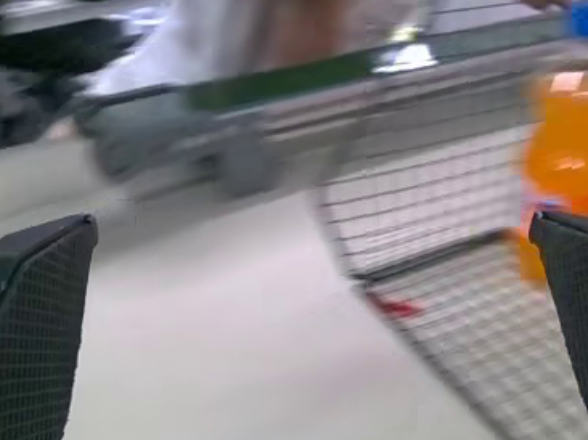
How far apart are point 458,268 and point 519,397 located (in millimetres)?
110

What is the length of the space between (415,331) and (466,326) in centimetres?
2.9

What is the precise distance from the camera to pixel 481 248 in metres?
0.427

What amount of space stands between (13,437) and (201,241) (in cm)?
39.7

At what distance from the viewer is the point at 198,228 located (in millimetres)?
482

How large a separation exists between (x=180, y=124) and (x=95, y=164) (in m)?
0.072

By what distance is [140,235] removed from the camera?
478 millimetres

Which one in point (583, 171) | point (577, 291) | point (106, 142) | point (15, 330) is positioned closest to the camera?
point (15, 330)

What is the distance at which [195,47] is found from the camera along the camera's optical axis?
0.864m

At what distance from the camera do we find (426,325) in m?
0.363

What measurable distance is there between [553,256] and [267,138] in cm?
43.0

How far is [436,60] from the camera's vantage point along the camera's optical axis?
23.34 inches

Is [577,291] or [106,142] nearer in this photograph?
[577,291]

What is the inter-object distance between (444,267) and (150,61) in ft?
1.956

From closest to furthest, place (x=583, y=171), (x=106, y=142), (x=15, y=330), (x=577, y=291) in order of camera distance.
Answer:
(x=15, y=330)
(x=577, y=291)
(x=583, y=171)
(x=106, y=142)

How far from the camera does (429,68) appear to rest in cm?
58.9

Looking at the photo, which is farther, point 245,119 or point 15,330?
point 245,119

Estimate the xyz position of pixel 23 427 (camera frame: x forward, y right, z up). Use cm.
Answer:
(7.0, -3.1, -2.4)

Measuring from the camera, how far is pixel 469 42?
62.4 cm

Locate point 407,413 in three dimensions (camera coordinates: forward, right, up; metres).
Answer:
(0.305, 0.053, -0.091)

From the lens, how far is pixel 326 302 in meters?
0.386

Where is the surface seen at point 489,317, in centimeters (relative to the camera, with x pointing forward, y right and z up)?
(36.6, 10.9, -5.4)
